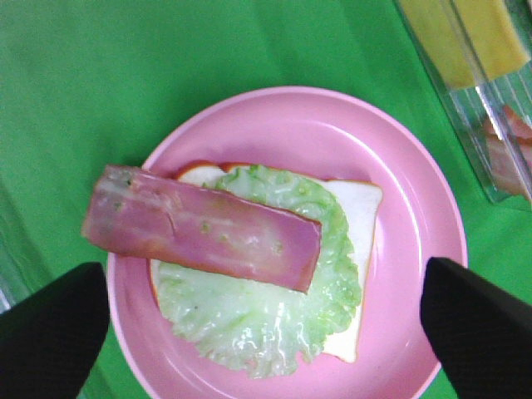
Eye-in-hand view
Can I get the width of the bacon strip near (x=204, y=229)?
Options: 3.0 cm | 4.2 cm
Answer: 4.2 cm
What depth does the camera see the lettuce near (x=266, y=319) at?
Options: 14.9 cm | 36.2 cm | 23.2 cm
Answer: 23.2 cm
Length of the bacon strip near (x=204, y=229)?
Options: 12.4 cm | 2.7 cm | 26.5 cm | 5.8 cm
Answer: 12.4 cm
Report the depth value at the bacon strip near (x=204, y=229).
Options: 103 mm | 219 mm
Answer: 219 mm
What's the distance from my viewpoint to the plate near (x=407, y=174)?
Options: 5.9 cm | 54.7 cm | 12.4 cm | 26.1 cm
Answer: 26.1 cm
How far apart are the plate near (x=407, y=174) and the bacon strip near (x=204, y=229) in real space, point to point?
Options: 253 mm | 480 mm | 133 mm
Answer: 133 mm
